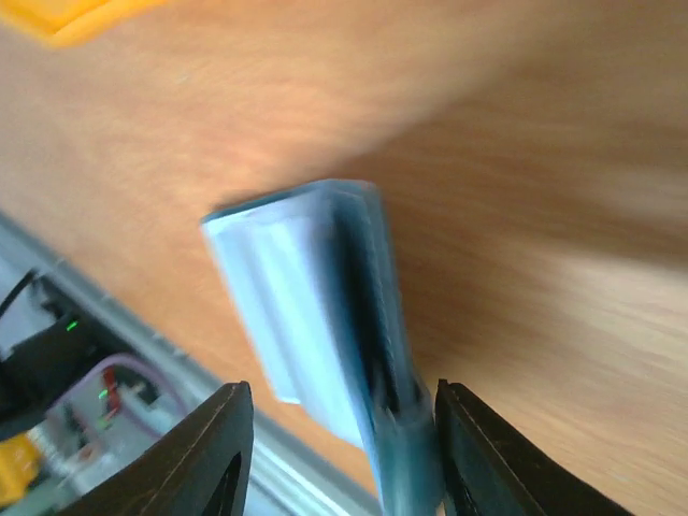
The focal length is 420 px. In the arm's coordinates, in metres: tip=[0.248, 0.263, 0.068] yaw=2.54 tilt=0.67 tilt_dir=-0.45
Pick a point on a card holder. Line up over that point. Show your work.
Card holder: at (290, 282)
Where the gripper would land: (456, 287)
Gap right in the picture ~ -0.065 m
Gap up in the picture ~ -0.020 m
Picture right, in the arm's axes = (cos(yaw), sin(yaw)) = (cos(2.54), sin(2.54)) = (-0.824, 0.566)
Picture up, in the arm's axes = (-sin(yaw), cos(yaw)) = (-0.566, -0.824)
Move = gap right * picture right + gap up * picture up = -0.065 * (-0.824, 0.566) + (-0.020) * (-0.566, -0.824) = (0.065, -0.020) m
New position = tip + move = (0.248, 0.263) + (0.065, -0.020) = (0.313, 0.243) m
Distance to move = sqrt(0.065**2 + (-0.020)**2) = 0.068 m
Lined up before moving (within 0.02 m)? 0.068 >= 0.02, so no
